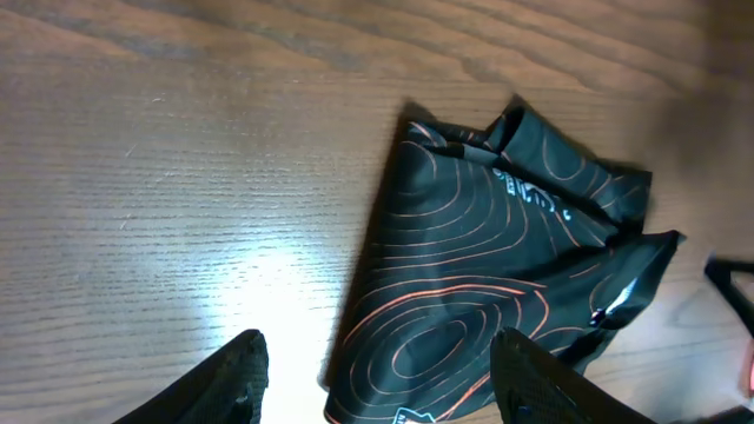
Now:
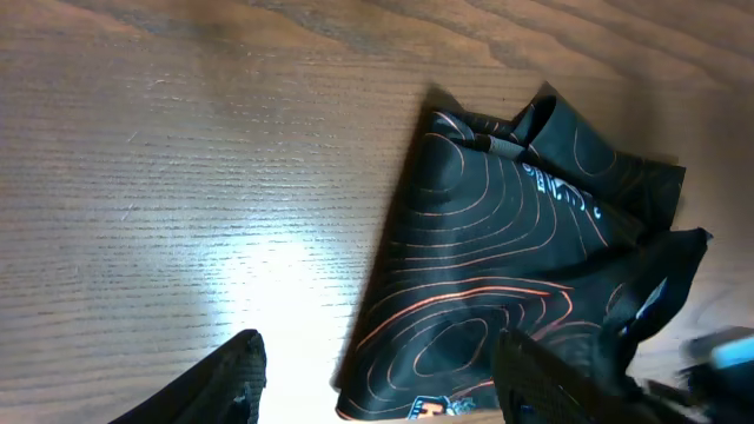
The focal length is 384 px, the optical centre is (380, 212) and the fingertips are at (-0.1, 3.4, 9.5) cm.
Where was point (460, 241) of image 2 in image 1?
[434, 240]
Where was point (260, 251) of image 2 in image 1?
[251, 256]
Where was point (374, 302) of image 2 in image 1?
[356, 300]
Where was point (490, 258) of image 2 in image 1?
[465, 258]
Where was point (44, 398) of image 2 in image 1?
[44, 402]
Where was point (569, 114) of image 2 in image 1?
[537, 123]
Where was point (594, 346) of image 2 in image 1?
[569, 344]
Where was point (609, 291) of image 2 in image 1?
[580, 289]
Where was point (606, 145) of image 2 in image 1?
[573, 151]
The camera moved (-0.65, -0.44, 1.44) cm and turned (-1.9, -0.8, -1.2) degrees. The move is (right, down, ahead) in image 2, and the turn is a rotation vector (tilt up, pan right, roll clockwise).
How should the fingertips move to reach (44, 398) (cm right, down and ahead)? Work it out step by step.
Match in image 1: (44, 402)
Lens distortion: small
With the camera's turn undone = (44, 402) rotated by (1.9, 0.8, 1.2) degrees = (55, 377)
Shift in y = 377 - 398 = -21 px
Pixels from centre = 377 - 212 = 165 px
Depth = (focal length × move down - pixels from centre × move ahead) / shift = (384 × (-0.44) - 165 × 1.44) / (-21) = (-168.96 - 237.6) / (-21) = -406.56 / (-21) = 19.4 cm
Right of the camera ≈ -17.2 cm
Down from the camera ≈ 9.5 cm
Offset = (right, down, depth) - fingertips = (-17.2, 9.5, 19.4) - (-0.1, 3.4, 9.5) = (-17.1, 6.1, 9.9) cm
Would the fingertips close on that exact spot? no
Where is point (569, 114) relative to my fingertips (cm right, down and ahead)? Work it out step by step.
Match in image 1: (537, 123)
Lens distortion: small
With the camera's turn undone = (537, 123) rotated by (1.9, 0.8, 1.2) degrees = (547, 112)
Shift in x = 547 - 569 = -22 px
Pixels from centre = 547 - 380 = 167 px
Depth = (focal length × move right - pixels from centre × move ahead) / shift = (384 × (-0.65) - 167 × 1.44) / (-22) = (-249.6 - 240.48) / (-22) = -490.08 / (-22) = 22.3 cm
Right of the camera = (x - centre x) × depth / focal length = (569 - 380) × 22.3 / 384 = 11.0 cm
Down from the camera = (y - centre y) × depth / focal length = (114 - 212) × 22.3 / 384 = -5.7 cm
Offset = (right, down, depth) - fingertips = (11.0, -5.7, 22.3) - (-0.1, 3.4, 9.5) = (11.1, -9.1, 12.8) cm
Would the fingertips close on that exact spot? no
